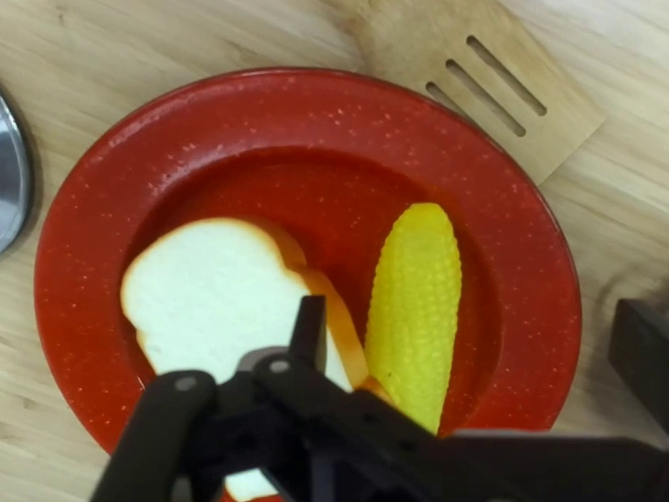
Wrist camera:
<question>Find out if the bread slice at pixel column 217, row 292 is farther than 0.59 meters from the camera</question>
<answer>No</answer>
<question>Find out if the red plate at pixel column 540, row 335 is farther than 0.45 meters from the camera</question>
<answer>No</answer>
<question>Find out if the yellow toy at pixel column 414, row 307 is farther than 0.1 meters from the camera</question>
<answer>Yes</answer>
